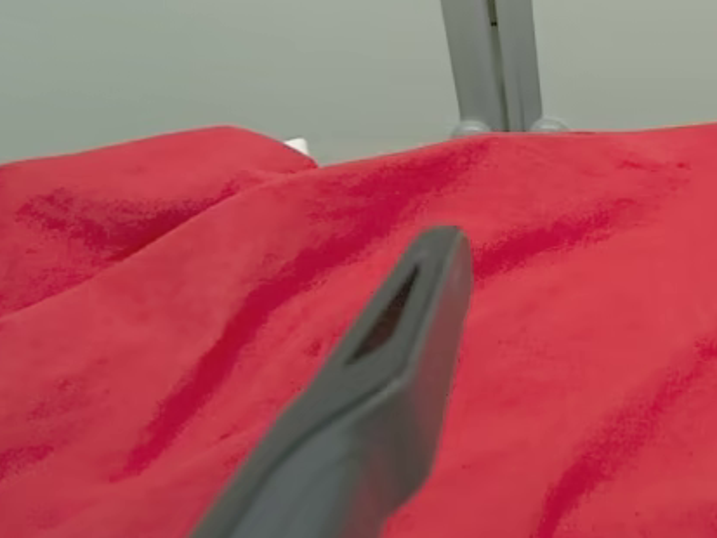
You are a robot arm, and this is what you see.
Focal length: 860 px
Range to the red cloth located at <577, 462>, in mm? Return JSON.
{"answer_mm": 229}
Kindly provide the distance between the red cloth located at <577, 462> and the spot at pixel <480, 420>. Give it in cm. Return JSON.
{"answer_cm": 3.2}
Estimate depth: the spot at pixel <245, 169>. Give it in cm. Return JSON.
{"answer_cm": 32.9}
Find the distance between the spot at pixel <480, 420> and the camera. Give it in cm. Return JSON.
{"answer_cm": 24.9}
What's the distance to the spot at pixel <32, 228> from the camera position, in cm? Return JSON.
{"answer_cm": 34.1}
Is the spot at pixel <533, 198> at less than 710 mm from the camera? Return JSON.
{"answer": true}
